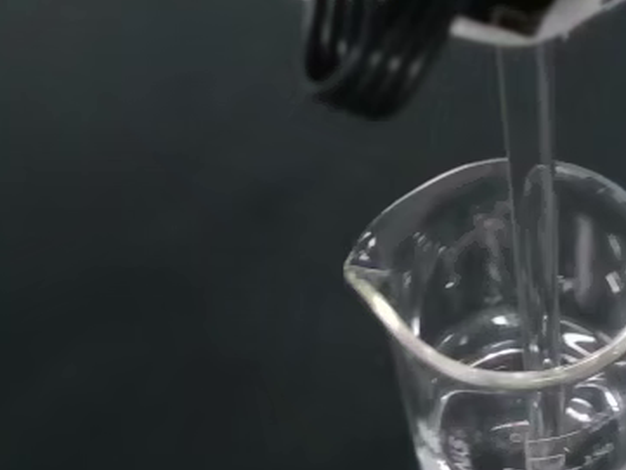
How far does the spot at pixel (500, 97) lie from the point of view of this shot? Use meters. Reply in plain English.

Its depth is about 0.412 m.

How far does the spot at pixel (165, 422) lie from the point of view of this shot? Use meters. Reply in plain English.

Its depth is about 0.348 m.

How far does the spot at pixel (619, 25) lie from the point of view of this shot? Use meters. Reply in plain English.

Its depth is about 0.427 m.

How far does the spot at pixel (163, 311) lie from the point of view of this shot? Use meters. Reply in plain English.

Its depth is about 0.378 m.

